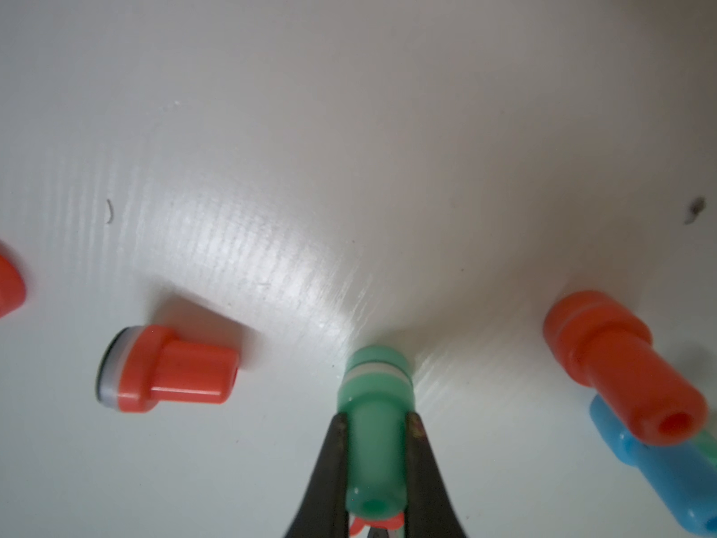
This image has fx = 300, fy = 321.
* **pixel column 210, row 340 or the capped red stamp near column 624, row 368 in front:** capped red stamp near column 624, row 368
* **dist pixel column 657, row 195 to the capped red stamp near column 624, row 368 (inches):** 2.0
* **pixel column 708, row 26 camera range (inches):** 2.7
* **Distance (the green stamp near column 374, row 401, pixel column 360, row 445) (inches):** 0.4
* **pixel column 152, row 55 distance to camera (inches):** 3.1
* **pixel column 103, row 158 → pixel column 144, row 202 length (inches):** 0.6
